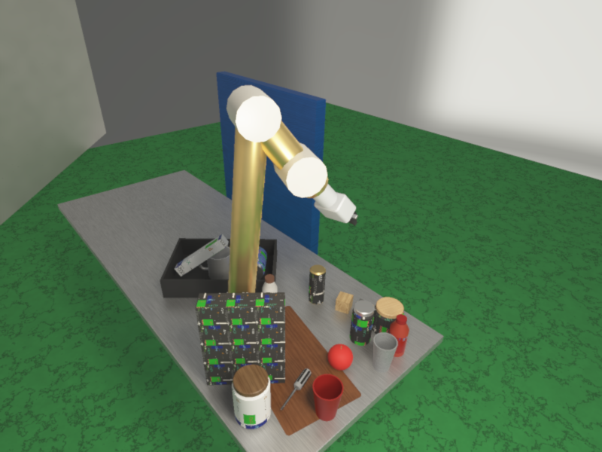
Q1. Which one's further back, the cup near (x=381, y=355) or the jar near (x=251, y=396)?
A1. The cup

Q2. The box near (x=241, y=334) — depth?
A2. 96.7 cm

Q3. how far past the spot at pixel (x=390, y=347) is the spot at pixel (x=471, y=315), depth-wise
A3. 132.5 cm

